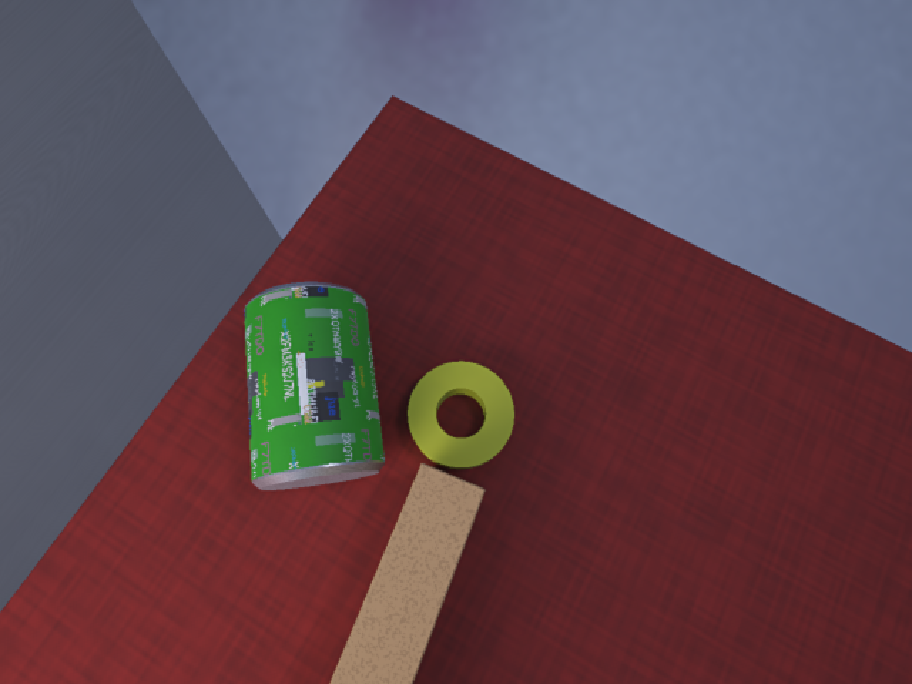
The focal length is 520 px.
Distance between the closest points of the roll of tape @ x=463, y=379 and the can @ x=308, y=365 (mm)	19
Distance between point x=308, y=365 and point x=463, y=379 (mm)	102
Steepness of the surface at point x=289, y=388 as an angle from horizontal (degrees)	7
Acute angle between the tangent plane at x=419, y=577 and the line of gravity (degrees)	90
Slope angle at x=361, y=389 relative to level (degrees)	58
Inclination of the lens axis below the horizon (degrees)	73
